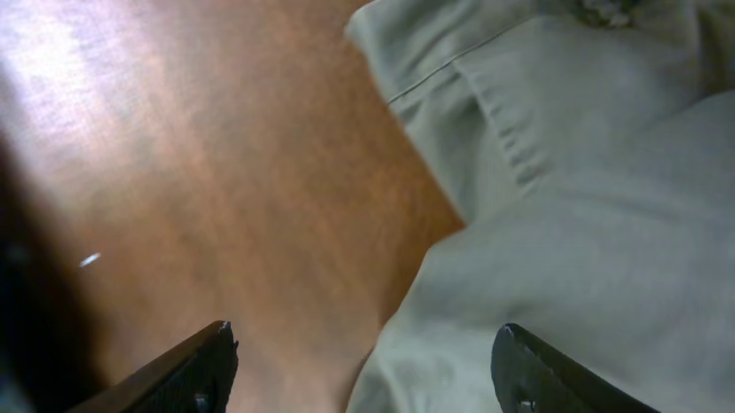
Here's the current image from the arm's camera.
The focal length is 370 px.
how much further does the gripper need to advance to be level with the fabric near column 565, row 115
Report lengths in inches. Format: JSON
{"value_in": 2.7}
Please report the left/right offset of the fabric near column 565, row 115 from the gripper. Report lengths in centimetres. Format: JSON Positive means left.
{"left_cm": -7.5}
